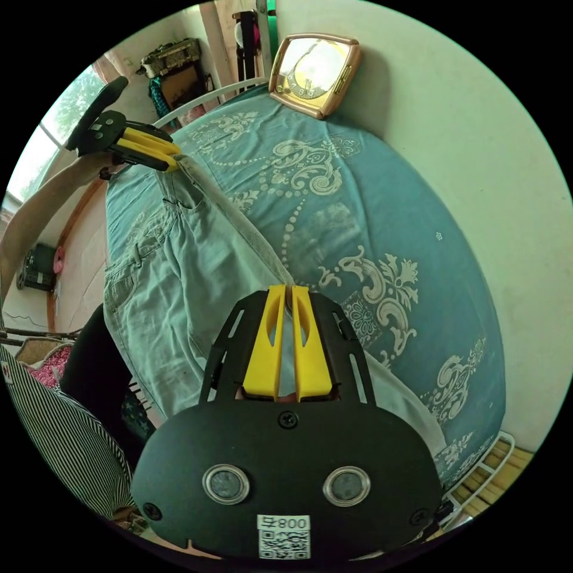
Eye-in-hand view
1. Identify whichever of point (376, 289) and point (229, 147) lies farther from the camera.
point (229, 147)
